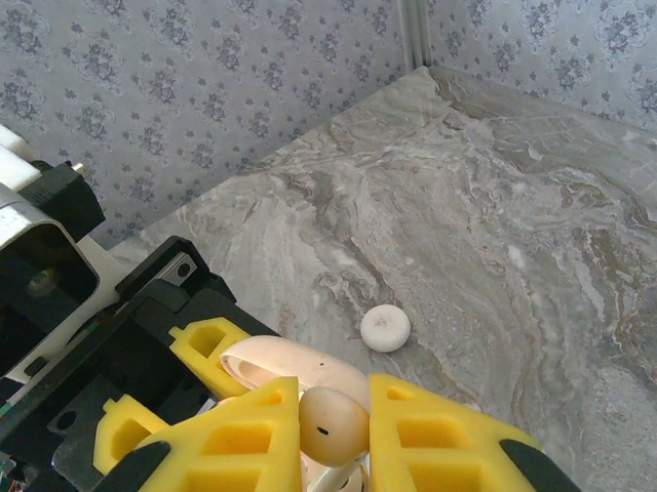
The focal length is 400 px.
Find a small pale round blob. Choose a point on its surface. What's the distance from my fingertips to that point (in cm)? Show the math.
Where the fingertips would meet: at (334, 398), depth: about 9.3 cm
Small pale round blob: at (386, 323), depth: about 39.3 cm
Ahead = object depth - fingertip depth = 39.3 - 9.3 = 30.0 cm
Right of the fingertips: about 5.4 cm
Down from the fingertips: about 4.0 cm
Straight-line distance = sqrt(ahead^2 + right^2 + down^2) = sqrt(30.0^2 + 5.4^2 + 4.0^2) = 30.7 cm
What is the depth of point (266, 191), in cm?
63.3
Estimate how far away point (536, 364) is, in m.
0.35
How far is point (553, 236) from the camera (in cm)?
43.4
